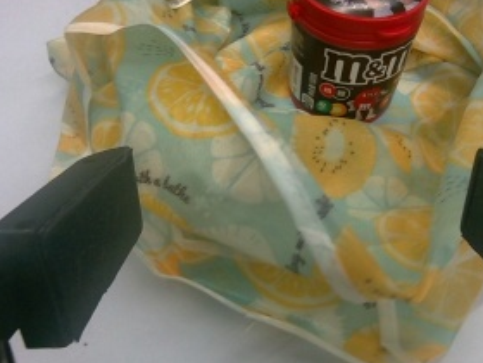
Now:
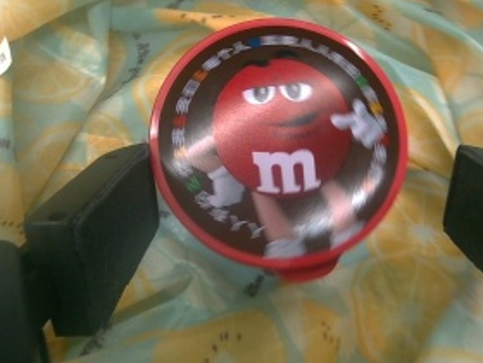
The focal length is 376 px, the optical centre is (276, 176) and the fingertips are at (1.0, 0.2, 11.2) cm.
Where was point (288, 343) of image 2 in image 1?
[376, 137]
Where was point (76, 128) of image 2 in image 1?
[217, 49]
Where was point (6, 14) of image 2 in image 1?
out of view
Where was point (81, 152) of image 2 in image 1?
[219, 65]
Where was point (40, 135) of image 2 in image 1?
[201, 44]
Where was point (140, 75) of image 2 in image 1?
[247, 33]
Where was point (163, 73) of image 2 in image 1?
[262, 30]
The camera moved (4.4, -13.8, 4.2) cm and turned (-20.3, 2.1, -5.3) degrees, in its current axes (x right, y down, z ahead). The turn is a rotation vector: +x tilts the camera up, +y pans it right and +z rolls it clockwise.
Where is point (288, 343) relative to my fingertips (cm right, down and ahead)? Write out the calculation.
In image 1: (376, 137)
Lens distortion: small
With the camera's turn undone = (376, 137) rotated by (20.3, -2.1, 5.3) degrees = (381, 2)
Disparity in y = 2 - 343 = -341 px
Pixels from centre = 2 - 176 = -174 px
Depth = (focal length × move down - pixels from centre × move ahead) / disparity = (376 × (-13.8) - (-174) × 4.2) / (-341) = (-5188.8 - (-730.8)) / (-341) = -4458 / (-341) = 13.1 cm
Right of the camera = (x - centre x) × depth / focal length = (288 - 276) × 13.1 / 376 = 0.4 cm
Down from the camera = (y - centre y) × depth / focal length = (343 - 176) × 13.1 / 376 = 5.8 cm
From the fingertips = (right, down, depth) - fingertips = (0.4, 5.8, 13.1) - (1.0, 0.2, 11.2) = (-0.6, 5.6, 1.9) cm
Between the fingers? no
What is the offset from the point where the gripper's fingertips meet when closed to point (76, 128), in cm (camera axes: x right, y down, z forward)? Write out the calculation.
In image 1: (217, 49)
Lens distortion: small
With the camera's turn undone = (217, 49) rotated by (20.3, -2.1, 5.3) degrees = (210, -137)
Disparity in y = -137 - 128 = -265 px
Pixels from centre = -137 - 176 = -313 px
Depth = (focal length × move down - pixels from centre × move ahead) / disparity = (376 × (-13.8) - (-313) × 4.2) / (-265) = (-5188.8 - (-1314.6)) / (-265) = -3874.2 / (-265) = 14.6 cm
Right of the camera = (x - centre x) × depth / focal length = (76 - 276) × 14.6 / 376 = -7.8 cm
Down from the camera = (y - centre y) × depth / focal length = (128 - 176) × 14.6 / 376 = -1.9 cm
From the fingertips = (right, down, depth) - fingertips = (-7.8, -1.9, 14.6) - (1.0, 0.2, 11.2) = (-8.8, -2.1, 3.4) cm
Between the fingers? no
